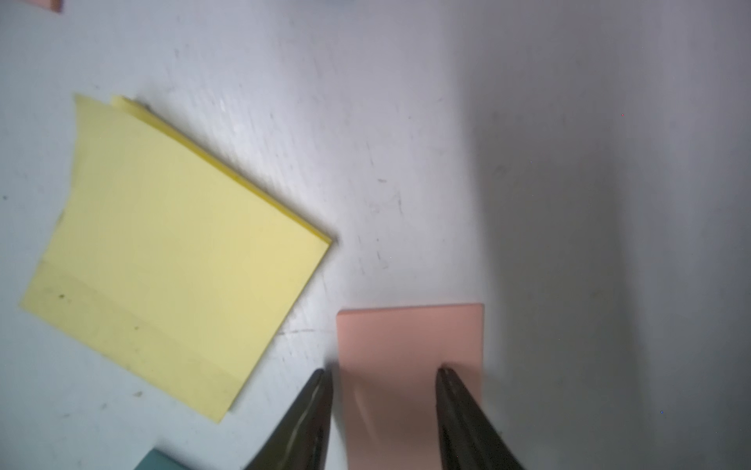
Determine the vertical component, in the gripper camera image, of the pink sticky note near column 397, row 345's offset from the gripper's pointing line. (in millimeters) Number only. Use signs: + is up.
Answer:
+11
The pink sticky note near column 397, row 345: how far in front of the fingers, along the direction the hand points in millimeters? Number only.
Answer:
7
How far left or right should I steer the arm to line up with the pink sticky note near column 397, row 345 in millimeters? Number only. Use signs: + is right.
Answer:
+7
